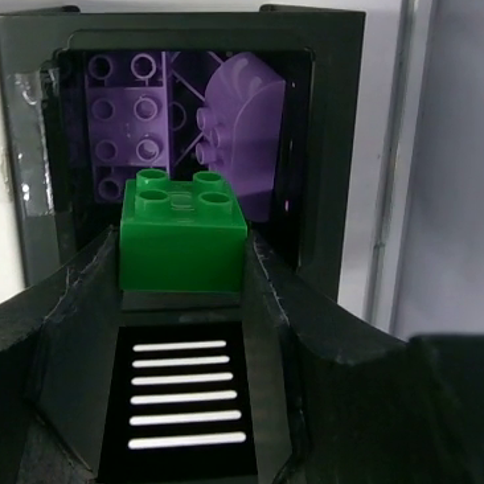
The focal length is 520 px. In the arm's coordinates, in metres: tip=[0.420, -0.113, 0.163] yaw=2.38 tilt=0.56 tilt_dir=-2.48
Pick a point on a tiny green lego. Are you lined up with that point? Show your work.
Tiny green lego: at (184, 230)
Where the gripper would land: (181, 240)
Gap right in the picture: about 0.000 m
Gap up in the picture: about 0.010 m
Picture right, in the arm's axes = (cos(yaw), sin(yaw)) = (cos(2.38), sin(2.38)) = (-0.724, 0.690)
Picture up, in the arm's axes = (-sin(yaw), cos(yaw)) = (-0.690, -0.724)
Move = gap right * picture right + gap up * picture up = 0.000 * (-0.724, 0.690) + 0.010 * (-0.690, -0.724) = (-0.007, -0.007) m
Target = tip + move = (0.420, -0.113) + (-0.007, -0.007) = (0.413, -0.120) m
Length of the move = sqrt((-0.007)^2 + (-0.007)^2) = 0.010 m
Lined up (within 0.02 m)? 0.010 < 0.02, so yes
